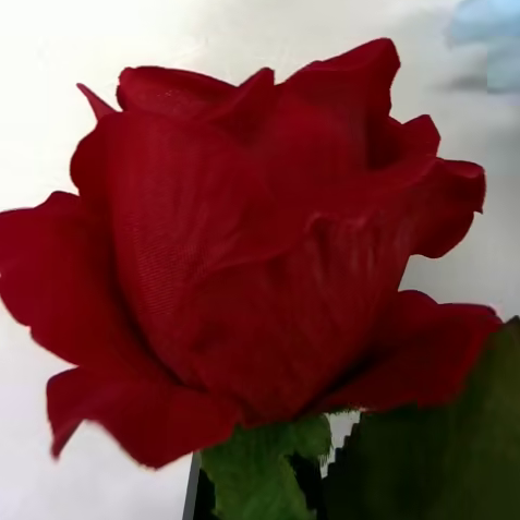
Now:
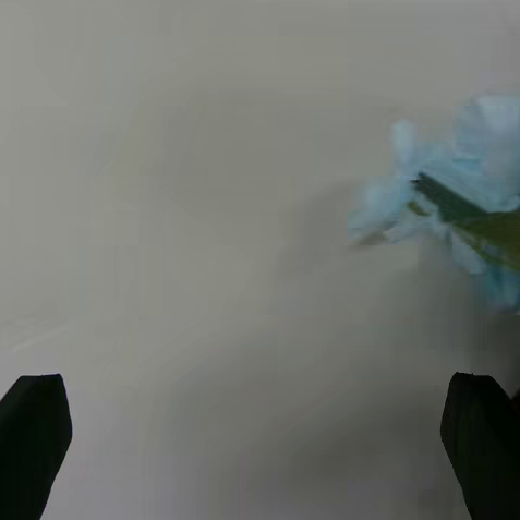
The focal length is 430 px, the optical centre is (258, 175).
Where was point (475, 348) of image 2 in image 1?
out of view
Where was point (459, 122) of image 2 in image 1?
out of view
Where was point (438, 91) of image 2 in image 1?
out of view
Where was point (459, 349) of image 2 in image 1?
out of view
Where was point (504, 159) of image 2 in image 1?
out of view
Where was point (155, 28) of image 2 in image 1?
out of view
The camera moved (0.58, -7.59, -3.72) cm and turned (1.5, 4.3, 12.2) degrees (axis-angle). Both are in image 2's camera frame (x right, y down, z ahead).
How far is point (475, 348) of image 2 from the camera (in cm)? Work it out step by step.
Same point in image 1: out of view, so can't triangulate
Depth ≈ 20.5 cm
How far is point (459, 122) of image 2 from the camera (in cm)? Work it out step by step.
Same point in image 1: out of view, so can't triangulate
Depth ≈ 21.9 cm
